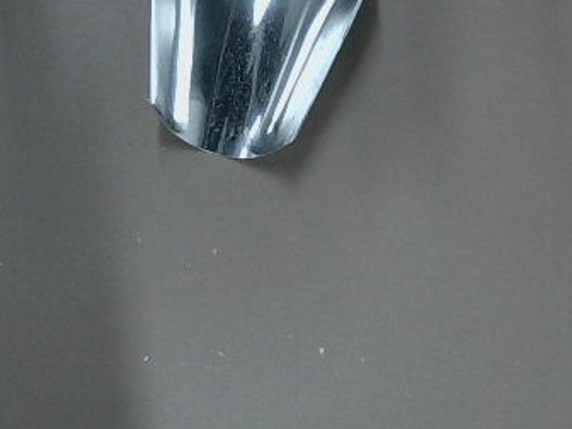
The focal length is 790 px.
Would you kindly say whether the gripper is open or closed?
Can't tell; no jaws are visible
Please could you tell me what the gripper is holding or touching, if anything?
Apparently a shiny, curved metal scoop
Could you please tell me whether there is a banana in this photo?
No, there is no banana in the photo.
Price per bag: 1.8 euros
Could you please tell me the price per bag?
The price per bag is 1.8 euros.
Straight-line distance, the spot at pixel x=545, y=397 to the metal scoop @ x=263, y=2? Round it.
About 22 cm.
